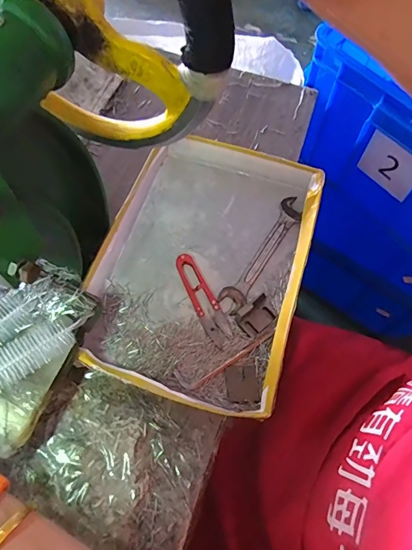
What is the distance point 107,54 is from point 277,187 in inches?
10.79

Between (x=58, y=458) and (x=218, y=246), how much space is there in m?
0.277

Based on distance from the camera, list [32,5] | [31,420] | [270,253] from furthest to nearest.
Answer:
[270,253] → [31,420] → [32,5]

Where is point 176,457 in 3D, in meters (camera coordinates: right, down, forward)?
(-0.029, 0.176, 0.382)

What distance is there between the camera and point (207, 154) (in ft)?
1.746

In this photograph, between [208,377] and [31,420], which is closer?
[31,420]

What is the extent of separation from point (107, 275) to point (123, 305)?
0.039 metres

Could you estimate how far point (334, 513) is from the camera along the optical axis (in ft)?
1.105

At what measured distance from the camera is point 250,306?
42.1 cm

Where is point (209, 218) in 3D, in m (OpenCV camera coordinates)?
(0.004, -0.070, 0.494)

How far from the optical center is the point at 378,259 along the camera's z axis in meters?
0.902

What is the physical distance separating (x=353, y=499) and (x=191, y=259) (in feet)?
0.922

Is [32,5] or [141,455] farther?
[141,455]

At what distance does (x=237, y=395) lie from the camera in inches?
15.71

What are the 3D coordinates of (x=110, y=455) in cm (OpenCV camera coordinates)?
(-9.0, 17.1, 37.5)

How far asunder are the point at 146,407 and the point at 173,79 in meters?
0.302

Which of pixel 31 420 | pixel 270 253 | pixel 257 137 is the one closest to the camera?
pixel 31 420

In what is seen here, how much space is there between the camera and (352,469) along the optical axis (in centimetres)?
34.8

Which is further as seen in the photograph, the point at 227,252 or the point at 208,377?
the point at 227,252

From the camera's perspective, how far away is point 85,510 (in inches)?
13.79

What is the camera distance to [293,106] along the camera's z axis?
1.907ft

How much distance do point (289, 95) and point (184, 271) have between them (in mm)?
329

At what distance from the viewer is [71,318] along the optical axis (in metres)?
0.356
